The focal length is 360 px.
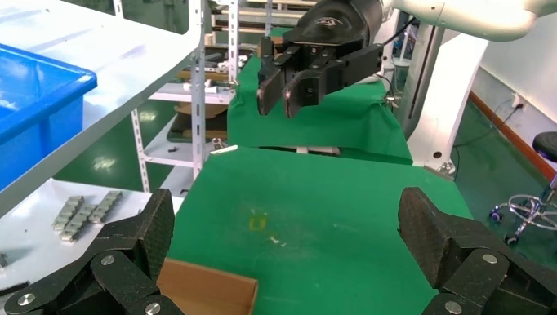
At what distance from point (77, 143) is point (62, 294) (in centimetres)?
32.1

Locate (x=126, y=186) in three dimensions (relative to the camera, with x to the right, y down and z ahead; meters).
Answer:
(-0.903, 0.173, 2.063)

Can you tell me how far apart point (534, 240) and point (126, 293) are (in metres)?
2.482

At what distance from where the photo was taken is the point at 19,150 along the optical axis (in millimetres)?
292

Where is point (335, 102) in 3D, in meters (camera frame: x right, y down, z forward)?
(0.217, -0.212, 1.402)

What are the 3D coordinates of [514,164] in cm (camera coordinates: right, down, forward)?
(178.2, 5.5, 276.0)

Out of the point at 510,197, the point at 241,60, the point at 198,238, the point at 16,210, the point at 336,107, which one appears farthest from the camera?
the point at 510,197

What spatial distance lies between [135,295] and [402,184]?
0.821 m

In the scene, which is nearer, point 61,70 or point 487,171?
point 61,70

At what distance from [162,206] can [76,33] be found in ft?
2.150

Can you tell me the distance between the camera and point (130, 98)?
45.9 centimetres

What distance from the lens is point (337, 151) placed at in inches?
59.43

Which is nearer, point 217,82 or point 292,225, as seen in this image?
point 292,225

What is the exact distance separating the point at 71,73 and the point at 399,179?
0.716 meters

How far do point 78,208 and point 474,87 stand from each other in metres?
3.817

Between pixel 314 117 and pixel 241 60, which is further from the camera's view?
pixel 241 60

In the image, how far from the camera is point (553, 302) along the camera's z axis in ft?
0.304

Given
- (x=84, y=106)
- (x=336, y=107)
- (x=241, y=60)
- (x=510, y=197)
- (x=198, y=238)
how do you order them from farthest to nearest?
(x=510, y=197), (x=241, y=60), (x=336, y=107), (x=198, y=238), (x=84, y=106)

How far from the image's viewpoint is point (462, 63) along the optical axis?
1726 millimetres

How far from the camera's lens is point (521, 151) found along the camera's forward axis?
9.475 feet

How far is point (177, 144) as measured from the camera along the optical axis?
182.2 centimetres

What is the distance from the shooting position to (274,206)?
0.733 metres

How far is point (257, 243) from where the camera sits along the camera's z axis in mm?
637
